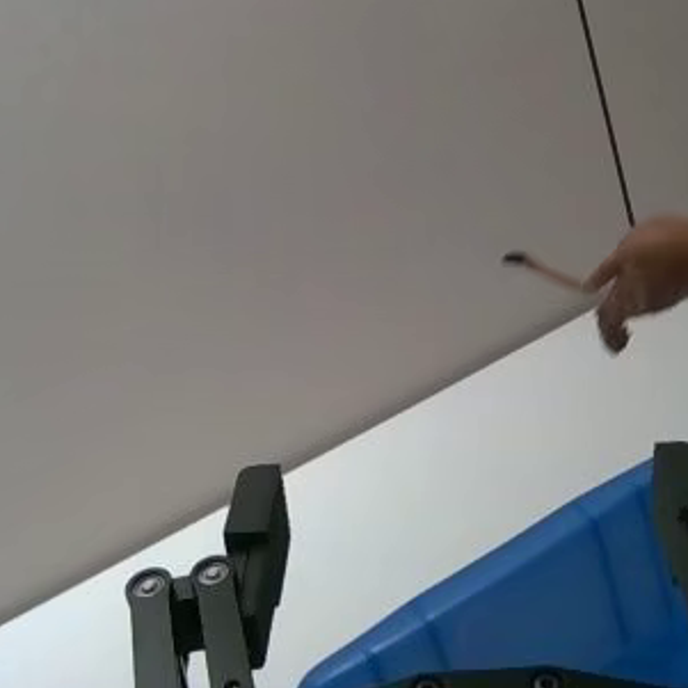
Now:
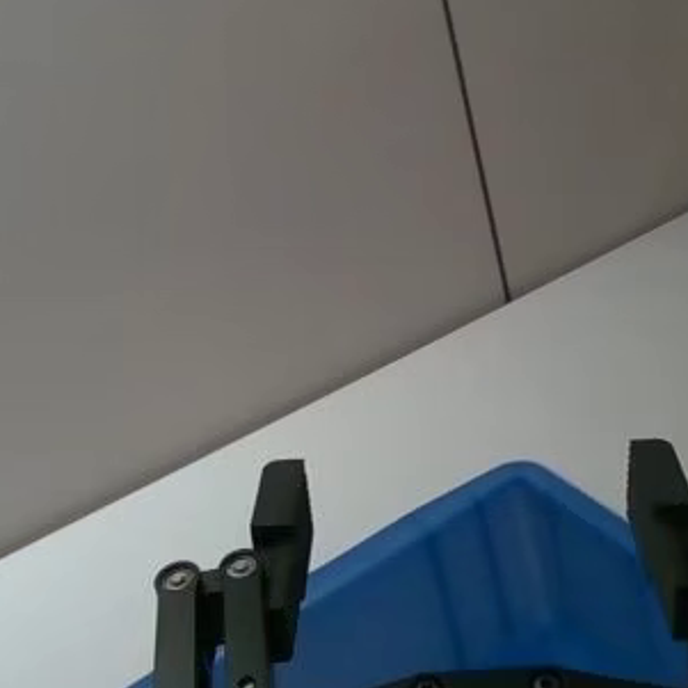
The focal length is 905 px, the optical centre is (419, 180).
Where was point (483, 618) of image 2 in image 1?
[645, 603]
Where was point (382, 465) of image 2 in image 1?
[531, 445]
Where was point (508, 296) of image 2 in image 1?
hidden
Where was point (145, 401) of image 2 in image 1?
[301, 384]
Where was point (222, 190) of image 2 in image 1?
[365, 182]
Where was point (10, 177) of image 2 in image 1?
[171, 180]
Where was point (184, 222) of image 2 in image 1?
[330, 215]
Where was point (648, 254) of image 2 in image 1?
out of view
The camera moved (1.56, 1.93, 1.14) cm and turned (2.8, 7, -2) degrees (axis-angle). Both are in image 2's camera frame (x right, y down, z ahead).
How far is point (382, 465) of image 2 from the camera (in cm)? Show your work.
Same point in image 1: (531, 445)
Lens distortion: small
With the camera's turn undone = (531, 445) rotated by (-2.8, -7, 2) degrees = (411, 494)
Disparity in x = 411 - 382 = 29 px
Pixels from centre = 411 - 419 = -8 px
Depth = (focal length * move right - pixels from centre * move ahead) / disparity = (905 * 1.56 - (-8) * 1.14) / 29 = (1411.8 - (-9.12)) / 29 = 1420.92 / 29 = 49.0 cm
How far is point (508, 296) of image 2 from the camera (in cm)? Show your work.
Same point in image 1: hidden, so can't triangulate
Depth ≈ 65.5 cm
